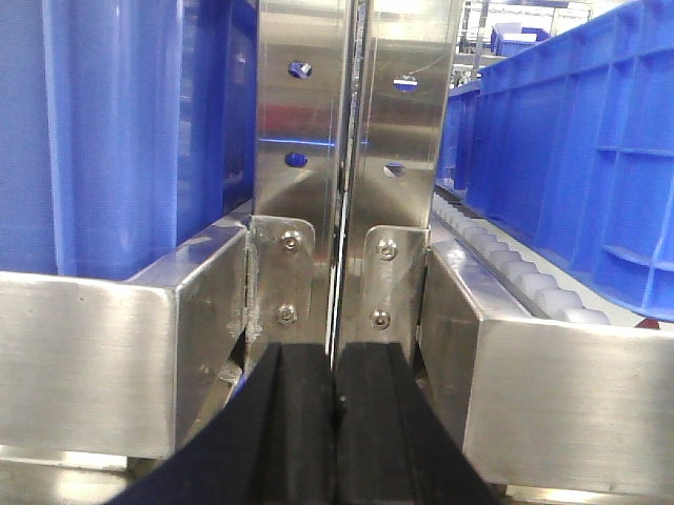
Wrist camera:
What is the Euclidean distance between the surface at <226, 451> and the surface at <171, 304>? Use a full sentence. As the crow flies, the surface at <226, 451> to the surface at <171, 304> is 5.0 in.
How far off is the surface at <53, 442> from whoever took this picture? Use a full sentence. As far as I can tell, the surface at <53, 442> is 7.6 in from the camera.
Ranking the surface at <550, 366> and the surface at <161, 484> by distance from the camera, which comes out farther? Use a full sentence. Of the surface at <550, 366> and the surface at <161, 484>, the one farther from the camera is the surface at <550, 366>.
does the camera sit more than 10 in from the surface at <171, 304> no
whats closer to the camera the surface at <374, 234> or the surface at <226, 451>
Use a full sentence. Of the surface at <374, 234> and the surface at <226, 451>, the camera is closer to the surface at <226, 451>.
How far would I have to move to get from the surface at <374, 234> to the surface at <62, 58> in a straight line? Use a full sentence. As the crow flies, the surface at <374, 234> to the surface at <62, 58> is 7.2 in.
How far off is the surface at <62, 58> from whoever took this picture? Use a full sentence. Relative to the camera, the surface at <62, 58> sits at a depth of 8.0 in.
